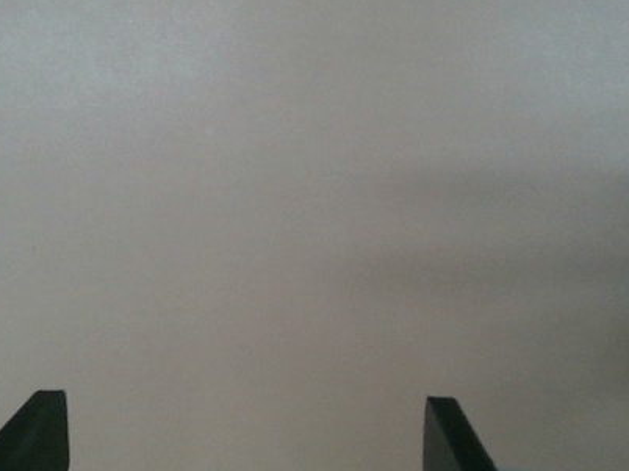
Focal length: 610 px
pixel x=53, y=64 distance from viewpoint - 59 cm
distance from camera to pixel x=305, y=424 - 67 cm
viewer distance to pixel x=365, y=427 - 67 cm
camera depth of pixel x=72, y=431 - 66 cm
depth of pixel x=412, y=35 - 59 cm
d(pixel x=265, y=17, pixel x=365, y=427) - 44 cm
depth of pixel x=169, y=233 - 62 cm
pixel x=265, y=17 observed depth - 59 cm
